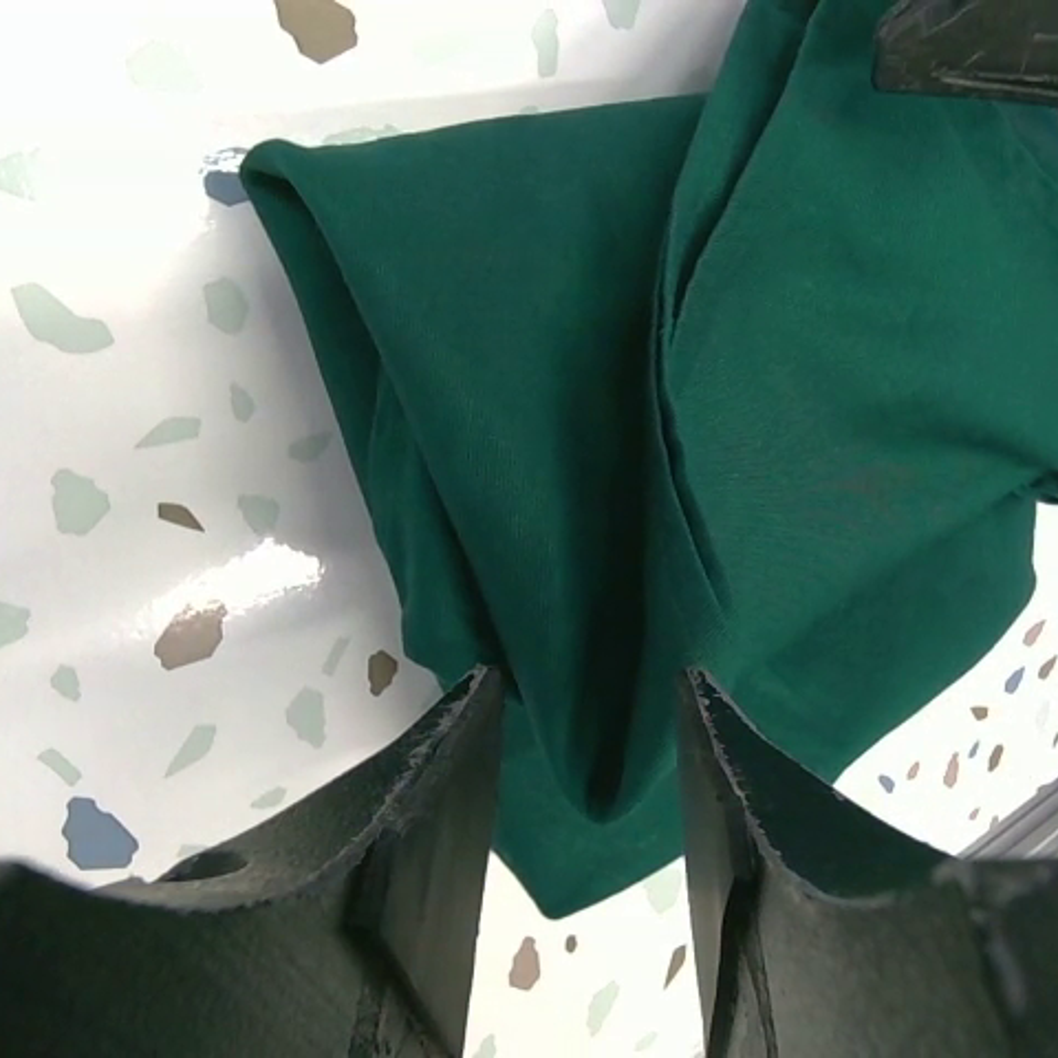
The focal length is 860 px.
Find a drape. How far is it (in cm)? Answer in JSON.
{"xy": [845, 353], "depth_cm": 21.9}
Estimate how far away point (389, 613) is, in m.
0.23
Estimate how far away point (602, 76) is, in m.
0.23
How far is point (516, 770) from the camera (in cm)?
20.5
